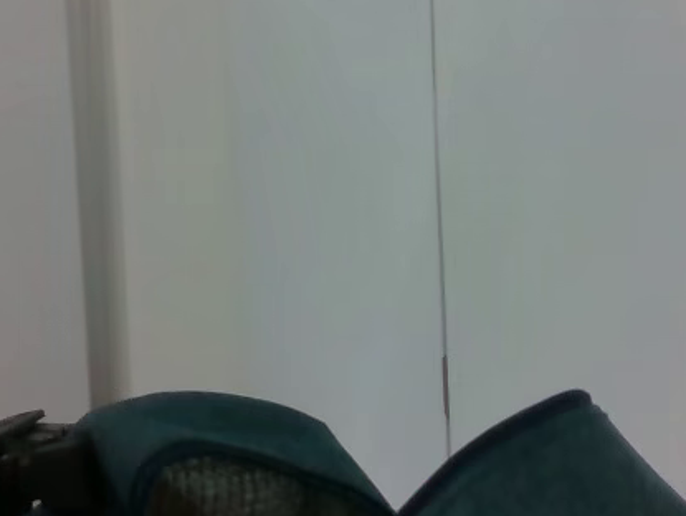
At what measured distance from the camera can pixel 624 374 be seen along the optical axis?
0.582m

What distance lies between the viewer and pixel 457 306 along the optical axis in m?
0.704

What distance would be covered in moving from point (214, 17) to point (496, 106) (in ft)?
1.408

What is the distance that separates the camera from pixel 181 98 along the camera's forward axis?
1071 mm

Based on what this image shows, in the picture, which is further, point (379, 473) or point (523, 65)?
point (379, 473)

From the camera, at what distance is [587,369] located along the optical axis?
60.5cm

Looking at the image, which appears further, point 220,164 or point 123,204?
point 123,204

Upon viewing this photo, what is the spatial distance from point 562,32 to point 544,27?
16mm

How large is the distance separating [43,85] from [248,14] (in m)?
0.442

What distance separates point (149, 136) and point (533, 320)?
2.111ft

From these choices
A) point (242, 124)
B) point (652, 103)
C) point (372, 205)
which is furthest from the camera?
point (242, 124)

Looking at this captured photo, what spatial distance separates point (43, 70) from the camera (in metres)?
1.255

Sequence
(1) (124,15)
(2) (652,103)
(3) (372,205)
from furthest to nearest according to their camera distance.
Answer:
1. (1) (124,15)
2. (3) (372,205)
3. (2) (652,103)

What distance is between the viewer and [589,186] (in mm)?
589

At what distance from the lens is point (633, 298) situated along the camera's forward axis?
1.869 ft

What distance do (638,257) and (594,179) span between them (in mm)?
54

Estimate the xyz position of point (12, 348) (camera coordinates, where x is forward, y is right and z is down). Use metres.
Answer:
(1.282, -0.417, 0.113)

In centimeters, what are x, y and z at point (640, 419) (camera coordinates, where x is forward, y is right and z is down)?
(57.6, 17.1, 9.2)

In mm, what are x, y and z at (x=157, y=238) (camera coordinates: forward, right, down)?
(1161, -214, -22)

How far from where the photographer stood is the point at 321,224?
0.847m

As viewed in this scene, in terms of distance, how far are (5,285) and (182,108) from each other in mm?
373

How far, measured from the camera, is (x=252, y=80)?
0.930 meters
